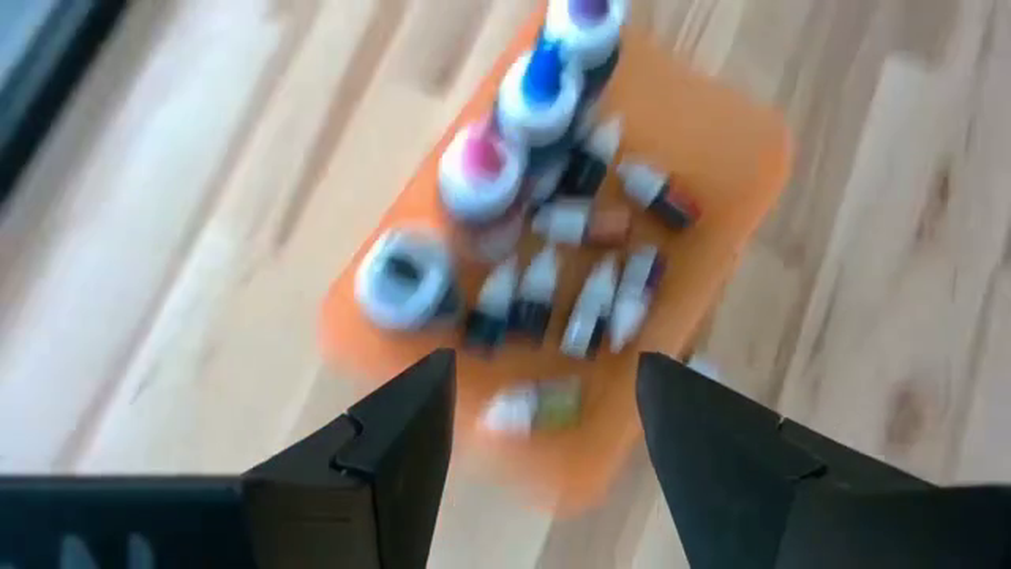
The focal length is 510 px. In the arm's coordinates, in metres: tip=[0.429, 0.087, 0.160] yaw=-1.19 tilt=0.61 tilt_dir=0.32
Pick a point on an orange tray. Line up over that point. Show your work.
Orange tray: at (706, 135)
Going straight down, the gripper lands at: (520, 404)
Gap right in the image ≈ 0.105 m
Gap up in the image ≈ 0.144 m
Image right, in the arm's axes = (cos(yaw), sin(yaw)) = (cos(-1.19), sin(-1.19)) = (0.372, -0.928)
Image up, in the arm's axes = (-sin(yaw), cos(yaw)) = (0.928, 0.372)
Move = gap right × image right + gap up × image up = 0.105 × (0.372, -0.928) + 0.144 × (0.928, 0.372) = (0.173, -0.044) m
Goal = tip + move = (0.429, 0.087) + (0.173, -0.044) = (0.602, 0.043) m
Distance to move = √(0.173² + (-0.044)²) = 0.179 m
Lined up to begin with (within 0.02 m)? 0.179 ≥ 0.02, so no
